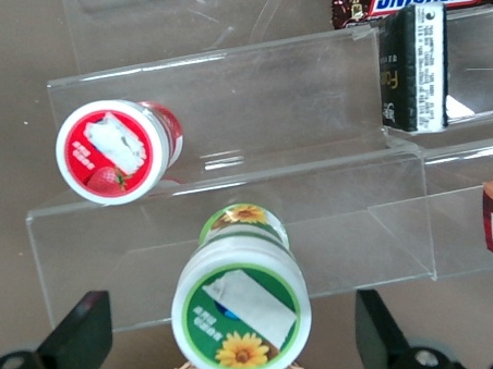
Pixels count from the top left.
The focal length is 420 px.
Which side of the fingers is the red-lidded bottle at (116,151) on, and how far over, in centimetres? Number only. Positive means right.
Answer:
-6.4
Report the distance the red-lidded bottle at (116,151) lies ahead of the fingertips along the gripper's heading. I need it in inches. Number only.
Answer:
2.5
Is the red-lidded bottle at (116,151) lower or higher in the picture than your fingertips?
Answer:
higher
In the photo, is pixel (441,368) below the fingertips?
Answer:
yes
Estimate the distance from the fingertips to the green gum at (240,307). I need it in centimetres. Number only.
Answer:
0.6
